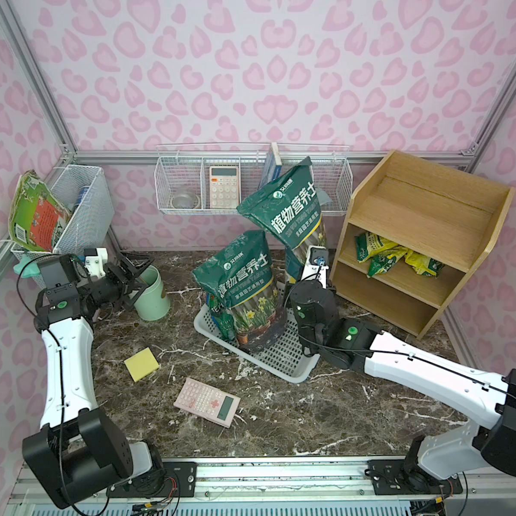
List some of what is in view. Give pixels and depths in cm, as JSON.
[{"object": "white mesh side basket", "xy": [90, 199], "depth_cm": 89.0}, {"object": "yellow sticky note pad", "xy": [139, 366], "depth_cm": 93.6}, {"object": "green red snack bag", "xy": [36, 218], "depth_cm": 74.4}, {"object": "clear glass bowl", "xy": [179, 201], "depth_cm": 98.4}]
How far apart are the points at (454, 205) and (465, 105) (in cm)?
27.5
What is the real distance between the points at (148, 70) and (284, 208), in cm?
51.9
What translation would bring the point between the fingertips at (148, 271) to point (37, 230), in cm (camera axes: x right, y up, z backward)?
-25.5, 9.7, 1.6
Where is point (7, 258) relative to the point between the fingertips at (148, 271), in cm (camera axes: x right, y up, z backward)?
-27.5, 2.9, 8.0
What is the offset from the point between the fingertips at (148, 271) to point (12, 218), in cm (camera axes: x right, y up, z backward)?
-25.0, 11.0, 9.9
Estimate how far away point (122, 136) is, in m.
0.935
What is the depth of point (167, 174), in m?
0.983
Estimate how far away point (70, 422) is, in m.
0.408
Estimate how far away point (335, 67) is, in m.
0.815
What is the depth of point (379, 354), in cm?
50.1
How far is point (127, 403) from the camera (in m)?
0.870
